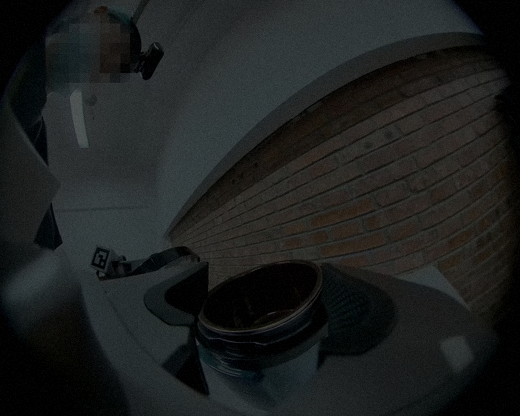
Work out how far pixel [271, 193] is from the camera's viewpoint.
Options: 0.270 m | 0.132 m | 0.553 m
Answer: 0.553 m
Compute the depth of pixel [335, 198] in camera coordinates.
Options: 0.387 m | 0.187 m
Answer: 0.387 m
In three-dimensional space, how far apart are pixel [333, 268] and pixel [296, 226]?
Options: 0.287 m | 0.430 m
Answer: 0.430 m
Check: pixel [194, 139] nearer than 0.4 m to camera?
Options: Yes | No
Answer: No
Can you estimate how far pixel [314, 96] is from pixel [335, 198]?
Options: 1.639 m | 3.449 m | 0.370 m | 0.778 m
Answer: 0.370 m
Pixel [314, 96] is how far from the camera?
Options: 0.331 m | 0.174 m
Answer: 0.331 m
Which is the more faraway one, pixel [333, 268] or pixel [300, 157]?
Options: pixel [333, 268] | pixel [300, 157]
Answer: pixel [300, 157]
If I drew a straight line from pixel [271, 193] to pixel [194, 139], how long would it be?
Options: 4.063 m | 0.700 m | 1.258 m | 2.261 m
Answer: 0.700 m
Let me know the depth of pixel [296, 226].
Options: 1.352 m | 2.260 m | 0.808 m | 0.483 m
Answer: 0.483 m
